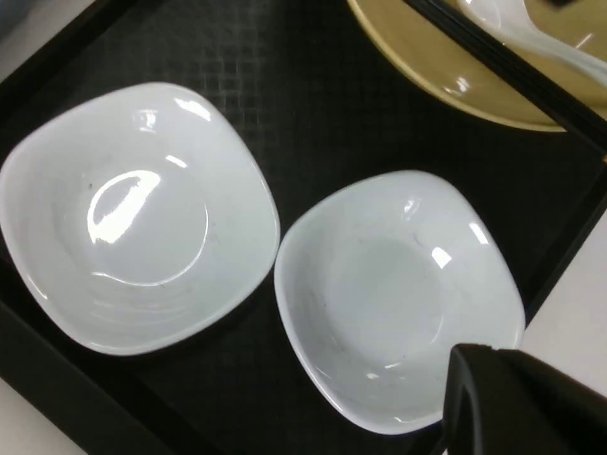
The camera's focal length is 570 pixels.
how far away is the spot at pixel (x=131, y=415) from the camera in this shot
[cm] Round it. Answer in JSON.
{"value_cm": 27}
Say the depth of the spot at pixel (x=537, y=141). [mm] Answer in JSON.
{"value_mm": 369}
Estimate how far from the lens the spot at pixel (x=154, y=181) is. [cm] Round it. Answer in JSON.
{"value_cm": 30}
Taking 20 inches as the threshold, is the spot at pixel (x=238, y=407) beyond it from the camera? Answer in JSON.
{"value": false}
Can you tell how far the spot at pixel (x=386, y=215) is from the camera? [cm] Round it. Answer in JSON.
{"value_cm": 32}
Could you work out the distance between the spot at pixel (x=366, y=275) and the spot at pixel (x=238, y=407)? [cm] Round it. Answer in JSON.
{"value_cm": 10}
